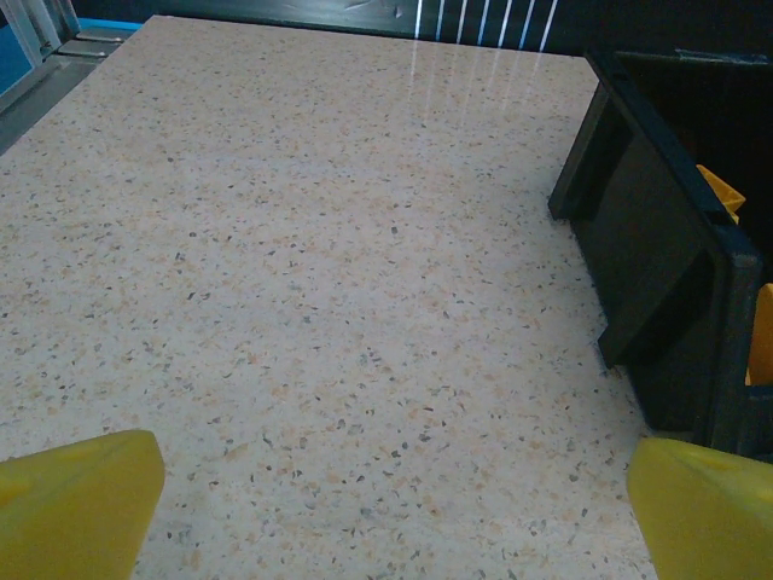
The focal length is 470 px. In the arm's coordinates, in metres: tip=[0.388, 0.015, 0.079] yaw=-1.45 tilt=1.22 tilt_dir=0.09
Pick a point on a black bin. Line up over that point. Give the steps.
Black bin: pixel (640, 228)
Going straight down, the gripper lands at: (373, 553)
Gap right in the image ≈ 0.096 m
Gap up in the image ≈ 0.102 m
Image right, in the arm's axes = (cos(yaw), sin(yaw)) = (cos(-1.45), sin(-1.45)) = (0.121, -0.993)
Image up, in the arm's axes = (-sin(yaw), cos(yaw)) = (0.993, 0.121)
Move = gap right * image right + gap up * image up = 0.096 * (0.121, -0.993) + 0.102 * (0.993, 0.121) = (0.113, -0.083) m
Goal = tip + move = (0.388, 0.015) + (0.113, -0.083) = (0.501, -0.068) m
Distance to move = sqrt(0.113^2 + (-0.083)^2) = 0.140 m
Lined up before moving (within 0.02 m)? 0.140 >= 0.02, so no
